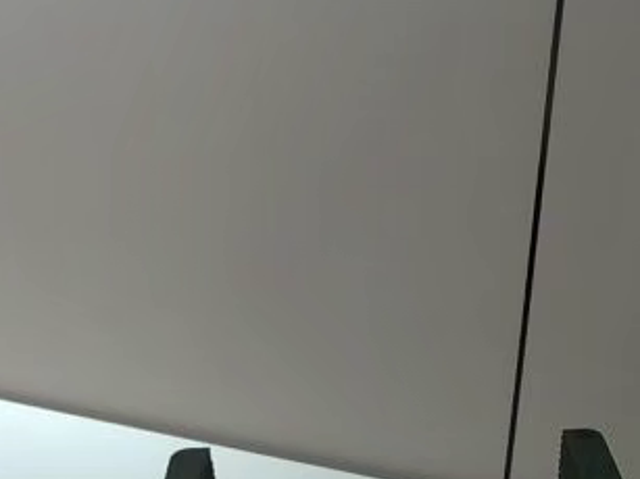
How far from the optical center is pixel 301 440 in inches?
24.79

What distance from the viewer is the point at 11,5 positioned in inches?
22.71

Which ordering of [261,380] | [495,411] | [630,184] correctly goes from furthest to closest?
[261,380]
[495,411]
[630,184]

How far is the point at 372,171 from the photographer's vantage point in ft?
1.750

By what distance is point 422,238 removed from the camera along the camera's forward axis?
539 millimetres

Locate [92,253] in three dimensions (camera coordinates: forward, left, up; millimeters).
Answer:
(628, 170, -10)

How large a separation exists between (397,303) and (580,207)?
0.140 metres

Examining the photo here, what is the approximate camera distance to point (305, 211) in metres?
0.559

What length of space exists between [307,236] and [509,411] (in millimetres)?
186

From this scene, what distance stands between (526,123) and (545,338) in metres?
0.145

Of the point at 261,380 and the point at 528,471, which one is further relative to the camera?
the point at 261,380

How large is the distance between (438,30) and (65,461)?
1.369 ft

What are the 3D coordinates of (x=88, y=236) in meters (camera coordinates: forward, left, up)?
(0.624, 0.172, 0.002)

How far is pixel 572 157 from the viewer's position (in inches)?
19.18

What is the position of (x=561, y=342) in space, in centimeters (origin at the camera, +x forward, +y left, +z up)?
(53.2, -16.0, -6.8)

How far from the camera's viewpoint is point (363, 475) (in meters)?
0.621

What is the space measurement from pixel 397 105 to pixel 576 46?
0.113 meters

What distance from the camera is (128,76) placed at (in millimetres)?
567

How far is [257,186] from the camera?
56.4 cm

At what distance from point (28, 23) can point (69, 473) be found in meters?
0.324

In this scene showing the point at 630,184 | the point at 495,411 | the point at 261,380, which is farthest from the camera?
the point at 261,380

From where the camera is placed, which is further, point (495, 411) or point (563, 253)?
point (495, 411)
